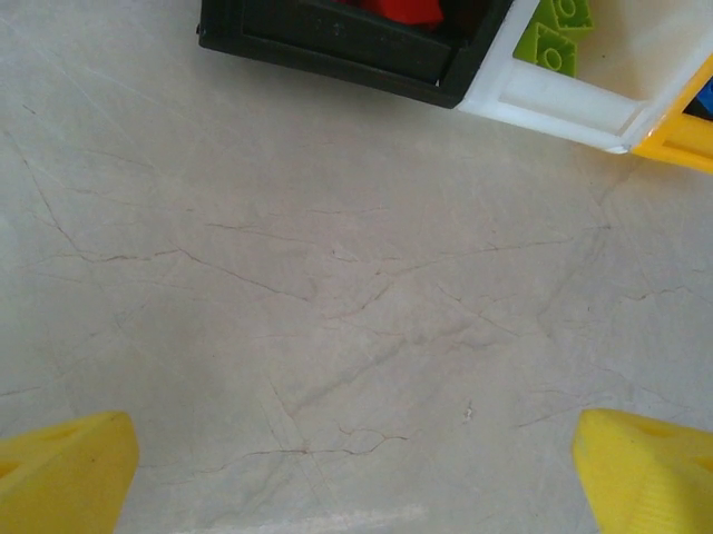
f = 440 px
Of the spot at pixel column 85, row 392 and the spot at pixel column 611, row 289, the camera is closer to the spot at pixel column 85, row 392.
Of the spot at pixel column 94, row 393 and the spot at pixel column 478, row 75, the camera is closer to the spot at pixel column 94, row 393.
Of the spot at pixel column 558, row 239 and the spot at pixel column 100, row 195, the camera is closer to the spot at pixel column 100, row 195.
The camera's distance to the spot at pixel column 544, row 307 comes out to 0.255 m.
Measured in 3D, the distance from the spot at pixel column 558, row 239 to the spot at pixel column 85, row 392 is 0.257 m.
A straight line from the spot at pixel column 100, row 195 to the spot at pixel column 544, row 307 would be 0.234 m long.
